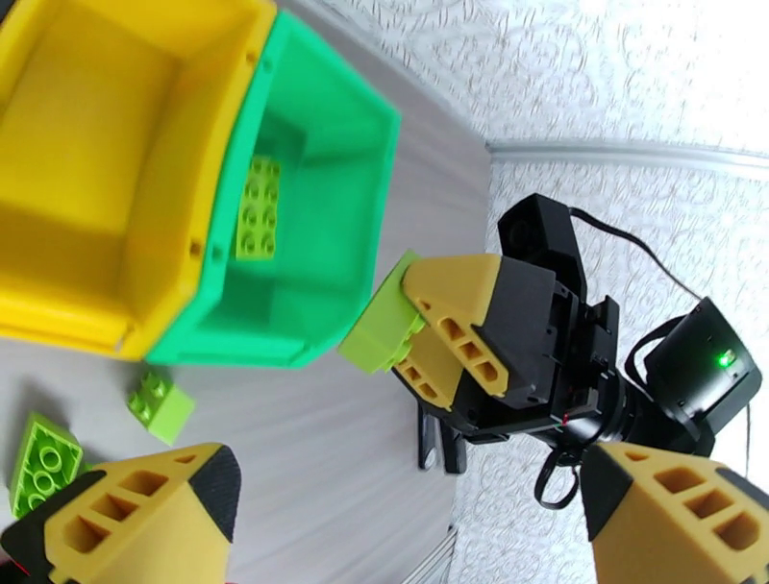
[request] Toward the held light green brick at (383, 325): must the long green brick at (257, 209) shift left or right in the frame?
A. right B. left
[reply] A.
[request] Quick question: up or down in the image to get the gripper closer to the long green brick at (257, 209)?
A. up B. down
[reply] A.
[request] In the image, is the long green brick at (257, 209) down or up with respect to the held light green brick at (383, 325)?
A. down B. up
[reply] B.
